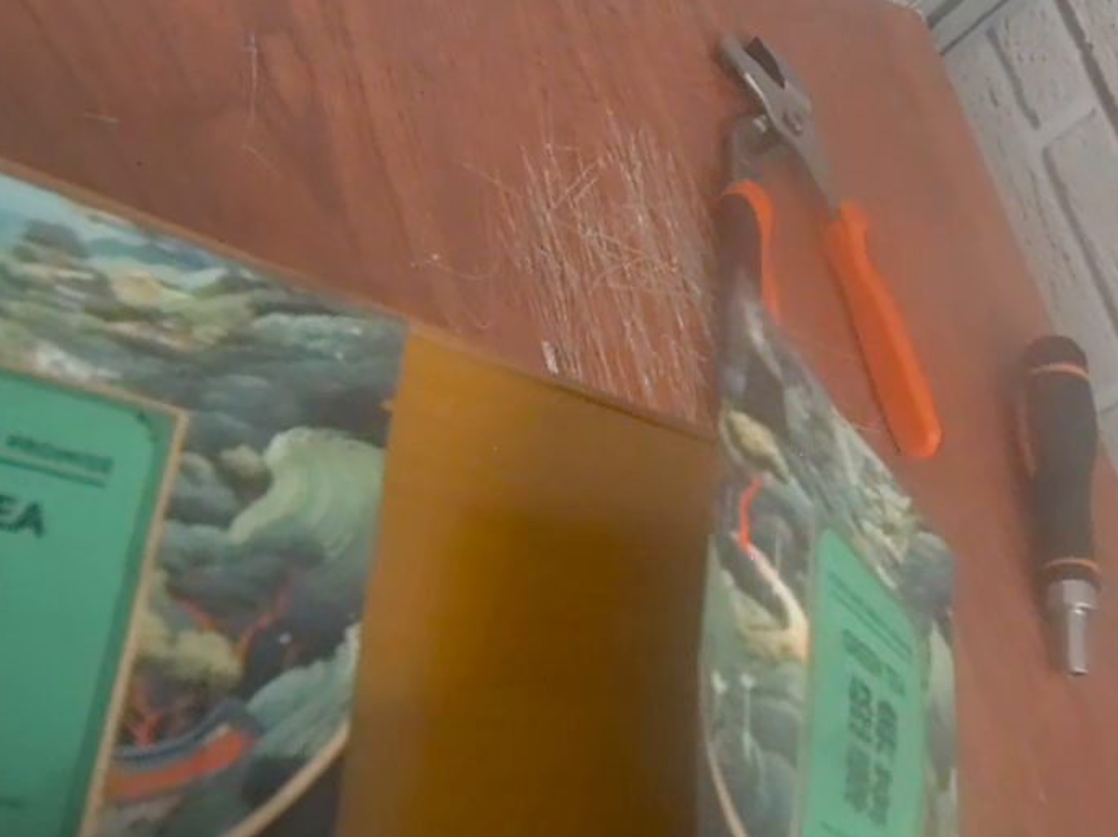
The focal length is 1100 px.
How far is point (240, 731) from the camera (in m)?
0.101
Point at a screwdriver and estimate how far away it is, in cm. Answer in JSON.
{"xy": [1056, 394], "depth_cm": 50.2}
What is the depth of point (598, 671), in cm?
13.6
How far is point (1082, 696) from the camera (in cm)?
47.6
